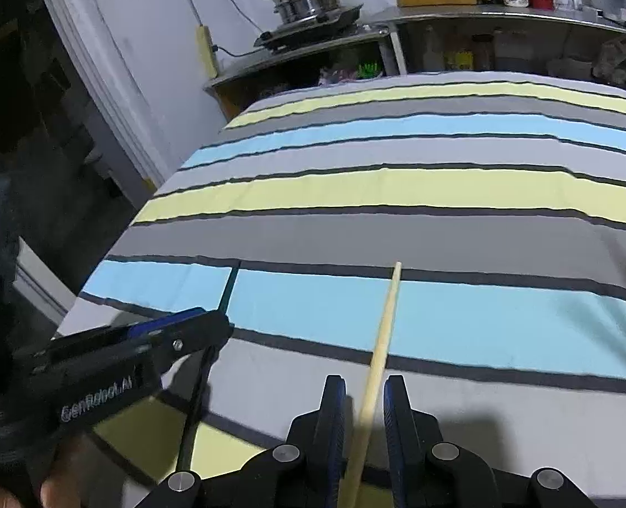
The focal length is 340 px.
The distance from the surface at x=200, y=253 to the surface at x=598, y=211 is 28.5 centimeters.
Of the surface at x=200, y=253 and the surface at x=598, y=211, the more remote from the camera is the surface at x=200, y=253.
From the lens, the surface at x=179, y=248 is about 28.5 centimeters away.
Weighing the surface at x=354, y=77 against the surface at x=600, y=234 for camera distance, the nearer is the surface at x=600, y=234.
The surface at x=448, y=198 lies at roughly 20.6 centimeters from the camera.
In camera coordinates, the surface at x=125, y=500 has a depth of 13.7 centimeters.
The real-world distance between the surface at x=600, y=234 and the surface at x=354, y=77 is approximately 107.6 centimeters.
